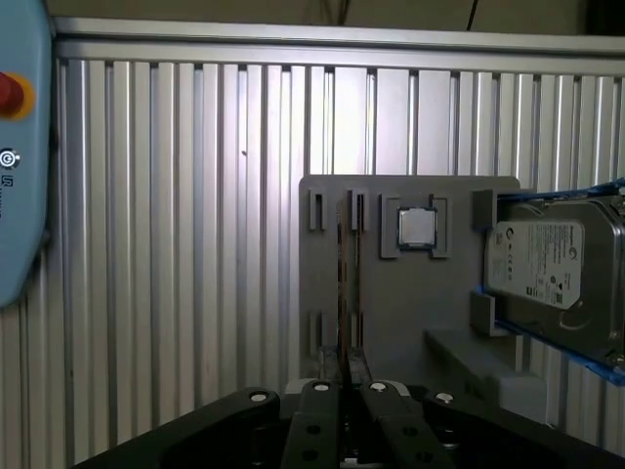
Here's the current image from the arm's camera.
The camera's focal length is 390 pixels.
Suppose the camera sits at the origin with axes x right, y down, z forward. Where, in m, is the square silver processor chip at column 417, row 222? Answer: (0.092, -0.015, 0.342)
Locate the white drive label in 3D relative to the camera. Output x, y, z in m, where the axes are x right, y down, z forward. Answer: (0.164, 0.014, 0.283)
